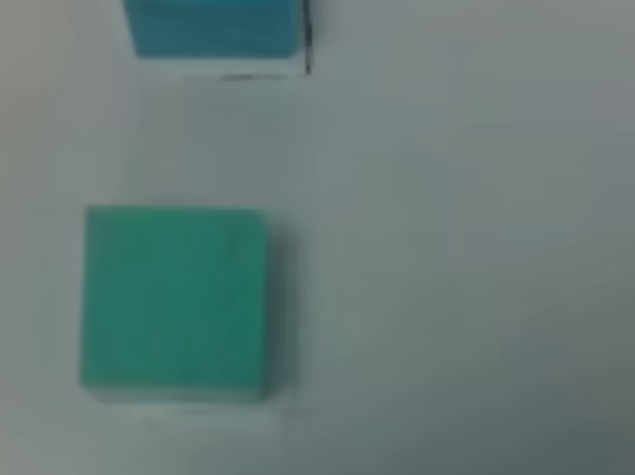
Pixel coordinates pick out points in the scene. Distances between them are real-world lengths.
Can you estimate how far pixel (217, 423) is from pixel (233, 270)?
around 4.8 cm
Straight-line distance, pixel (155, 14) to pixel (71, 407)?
around 9.6 cm
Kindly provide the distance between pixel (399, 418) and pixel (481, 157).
around 7.2 cm
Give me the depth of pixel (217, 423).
around 32.7 cm
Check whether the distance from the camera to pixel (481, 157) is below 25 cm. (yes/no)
no
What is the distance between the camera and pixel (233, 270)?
around 29.9 cm
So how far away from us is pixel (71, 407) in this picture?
around 32.6 cm
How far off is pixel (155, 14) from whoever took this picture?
around 32.1 cm
